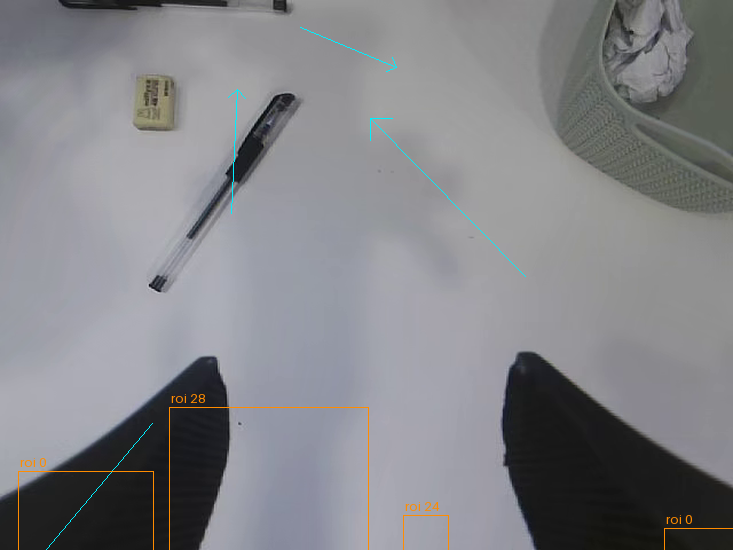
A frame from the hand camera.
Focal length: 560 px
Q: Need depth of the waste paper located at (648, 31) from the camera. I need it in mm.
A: approximately 339 mm
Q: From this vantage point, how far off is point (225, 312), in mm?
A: approximately 347 mm
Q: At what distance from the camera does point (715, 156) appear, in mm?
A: approximately 283 mm
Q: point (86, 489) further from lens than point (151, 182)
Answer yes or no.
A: no
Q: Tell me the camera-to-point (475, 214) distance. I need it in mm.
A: approximately 370 mm
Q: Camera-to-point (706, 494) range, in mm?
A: approximately 69 mm
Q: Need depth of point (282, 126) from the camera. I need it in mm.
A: approximately 371 mm
